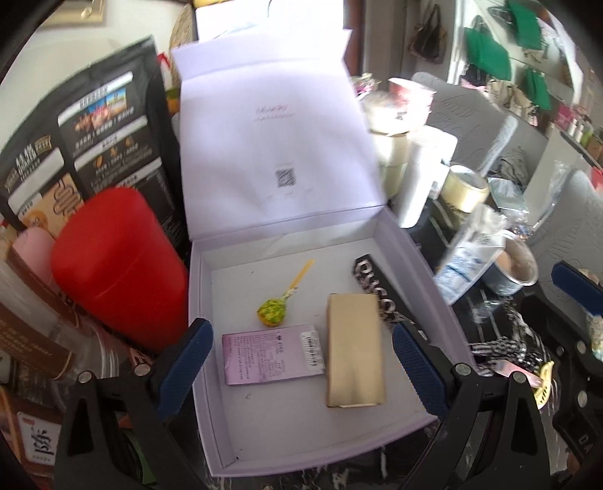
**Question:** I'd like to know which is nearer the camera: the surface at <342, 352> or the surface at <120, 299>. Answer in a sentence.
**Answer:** Checking the surface at <342, 352> against the surface at <120, 299>, the one with less depth is the surface at <120, 299>.

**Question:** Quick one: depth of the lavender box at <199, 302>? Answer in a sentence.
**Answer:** The estimated depth of the lavender box at <199, 302> from the camera is 20.4 cm.

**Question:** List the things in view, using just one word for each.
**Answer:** Box, lollipop, carton, strap, pouch, tape, chain, chair, bag, gripper

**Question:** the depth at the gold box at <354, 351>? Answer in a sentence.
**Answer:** Measured from the camera, the gold box at <354, 351> is 17.2 cm away.

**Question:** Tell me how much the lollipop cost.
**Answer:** I can't tell the lollipop's price from a photo.

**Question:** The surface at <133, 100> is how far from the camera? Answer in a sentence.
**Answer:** The camera sees the surface at <133, 100> at a depth of 13.9 cm.

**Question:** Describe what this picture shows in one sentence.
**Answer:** An open pale purple box holding a few small items sits on a cluttered dark table, with a black and blue gripper reaching in from the bottom of the view.

